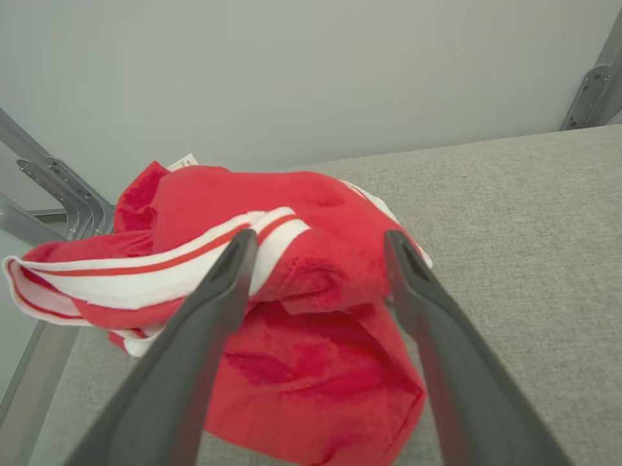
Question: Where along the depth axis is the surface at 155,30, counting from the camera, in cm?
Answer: It's 36.6 centimeters away.

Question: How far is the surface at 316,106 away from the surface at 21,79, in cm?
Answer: Just about 40.4 centimeters.

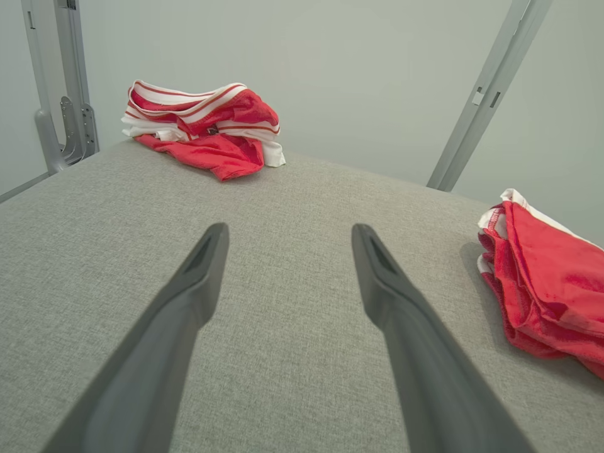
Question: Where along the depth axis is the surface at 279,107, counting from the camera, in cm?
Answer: It's 69.4 centimeters away.

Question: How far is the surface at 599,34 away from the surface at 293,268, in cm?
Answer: Just about 79.9 centimeters.

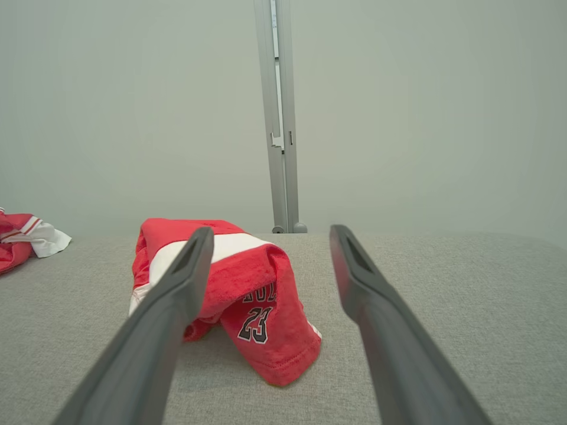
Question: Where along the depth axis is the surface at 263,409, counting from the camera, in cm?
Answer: It's 21.8 centimeters away.

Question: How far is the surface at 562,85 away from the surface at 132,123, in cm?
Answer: Just about 97.8 centimeters.

